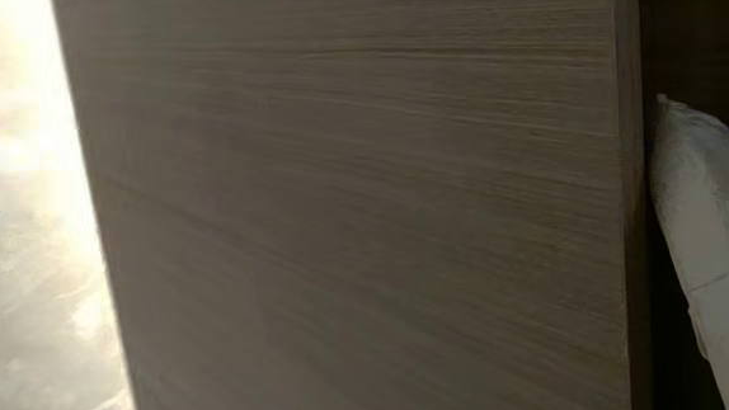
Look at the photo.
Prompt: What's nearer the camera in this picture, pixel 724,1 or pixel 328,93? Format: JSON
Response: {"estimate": "pixel 724,1"}

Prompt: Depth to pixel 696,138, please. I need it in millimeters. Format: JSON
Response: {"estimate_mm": 108}

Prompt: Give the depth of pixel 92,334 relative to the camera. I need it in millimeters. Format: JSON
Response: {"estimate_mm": 572}

